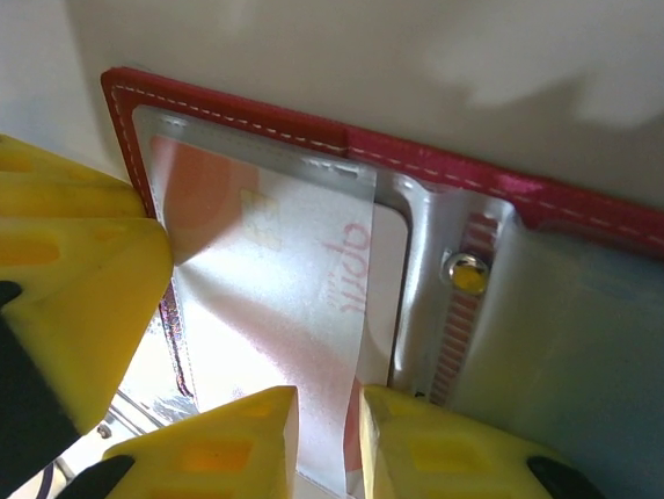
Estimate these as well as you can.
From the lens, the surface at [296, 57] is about 0.067 m away.
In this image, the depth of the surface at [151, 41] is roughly 0.082 m.
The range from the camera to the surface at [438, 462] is 0.072 m.
